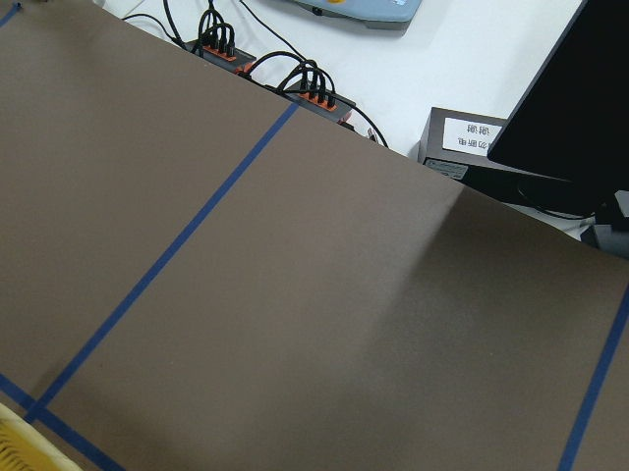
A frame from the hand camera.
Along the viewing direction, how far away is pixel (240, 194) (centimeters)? 48.1 cm
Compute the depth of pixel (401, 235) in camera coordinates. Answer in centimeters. 46.3 cm
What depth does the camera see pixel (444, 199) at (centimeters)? 48.3 cm
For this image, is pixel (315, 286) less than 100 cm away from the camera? yep
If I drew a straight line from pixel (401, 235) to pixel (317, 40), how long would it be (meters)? 0.413 m
